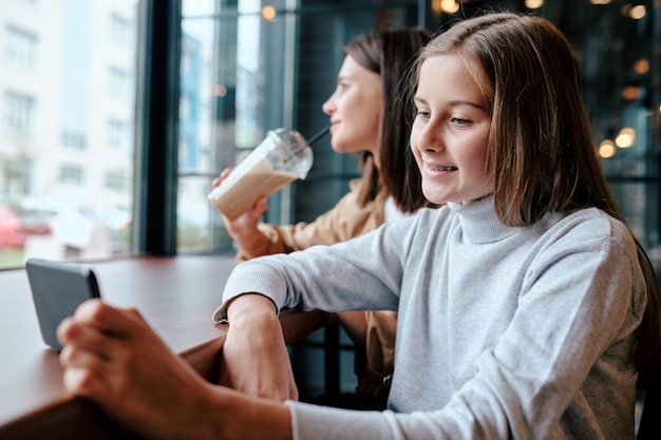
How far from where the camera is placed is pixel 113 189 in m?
2.06

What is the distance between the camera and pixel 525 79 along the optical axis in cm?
77

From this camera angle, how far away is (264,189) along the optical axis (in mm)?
1394

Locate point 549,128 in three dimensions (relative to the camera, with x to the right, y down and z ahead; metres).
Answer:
(0.29, -0.12, 0.77)

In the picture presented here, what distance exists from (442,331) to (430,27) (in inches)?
58.0

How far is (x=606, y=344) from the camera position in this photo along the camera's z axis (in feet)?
2.03

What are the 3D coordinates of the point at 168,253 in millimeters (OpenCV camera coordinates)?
(-598, 125, 2145)

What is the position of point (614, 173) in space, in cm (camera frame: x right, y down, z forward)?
(114, -19, 235)

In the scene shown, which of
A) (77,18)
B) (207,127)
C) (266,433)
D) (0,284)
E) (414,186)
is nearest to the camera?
(266,433)

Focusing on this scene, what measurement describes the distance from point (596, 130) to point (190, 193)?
1.78m

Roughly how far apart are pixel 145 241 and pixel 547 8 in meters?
2.09

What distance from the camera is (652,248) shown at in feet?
8.87

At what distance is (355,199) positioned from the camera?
1512 mm

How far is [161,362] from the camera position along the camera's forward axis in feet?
1.44

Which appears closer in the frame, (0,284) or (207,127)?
(0,284)

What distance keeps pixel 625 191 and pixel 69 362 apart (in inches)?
91.6

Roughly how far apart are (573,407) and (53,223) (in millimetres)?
1606

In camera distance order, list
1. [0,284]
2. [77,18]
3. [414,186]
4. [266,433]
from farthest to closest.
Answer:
1. [77,18]
2. [414,186]
3. [0,284]
4. [266,433]

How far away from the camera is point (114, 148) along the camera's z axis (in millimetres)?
2098

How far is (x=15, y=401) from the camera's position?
0.42 metres

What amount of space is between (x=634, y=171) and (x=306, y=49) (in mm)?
1503

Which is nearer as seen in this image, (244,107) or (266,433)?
(266,433)

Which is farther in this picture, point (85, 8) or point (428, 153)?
point (85, 8)
